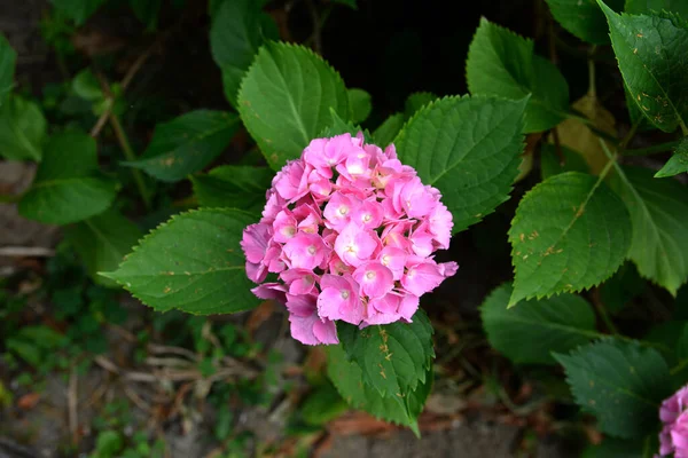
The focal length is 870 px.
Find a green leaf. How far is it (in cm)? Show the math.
Pixel: (192, 265)
Opposite edges: (106, 276), (242, 253)
Size in pixels = sqrt((242 - 106)^2 + (276 - 253)^2) = 138 px
Real size: about 8.8 cm
Depth = focal length * real size / size in pixels = 870 * 8.8 / 138 = 55.5 cm
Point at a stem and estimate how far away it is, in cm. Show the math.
Pixel: (130, 157)
Opposite edges: (111, 113), (149, 207)
Size in pixels = sqrt((149 - 111)^2 + (207 - 113)^2) = 101 px
Real size: about 10.0 cm
Depth = focal length * real size / size in pixels = 870 * 10.0 / 101 = 86.1 cm
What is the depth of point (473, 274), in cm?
89.1
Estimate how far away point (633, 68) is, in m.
0.497
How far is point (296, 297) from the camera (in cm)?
49.8
